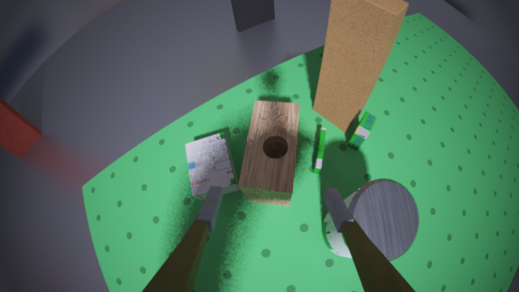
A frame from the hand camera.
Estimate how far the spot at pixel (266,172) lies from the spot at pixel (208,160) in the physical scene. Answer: 4 inches.
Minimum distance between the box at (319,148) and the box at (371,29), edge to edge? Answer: 1 inch.
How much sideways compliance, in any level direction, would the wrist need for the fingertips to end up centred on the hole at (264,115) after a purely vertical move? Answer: 4 inches.
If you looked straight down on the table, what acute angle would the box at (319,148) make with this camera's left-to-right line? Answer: 75 degrees.
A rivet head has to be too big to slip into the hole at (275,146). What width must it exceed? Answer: 1 inch.
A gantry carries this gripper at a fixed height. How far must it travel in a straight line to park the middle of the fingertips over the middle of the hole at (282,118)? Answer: 4 inches.
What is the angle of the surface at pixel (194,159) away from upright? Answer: 90 degrees.
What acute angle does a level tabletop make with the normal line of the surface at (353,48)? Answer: 0 degrees.
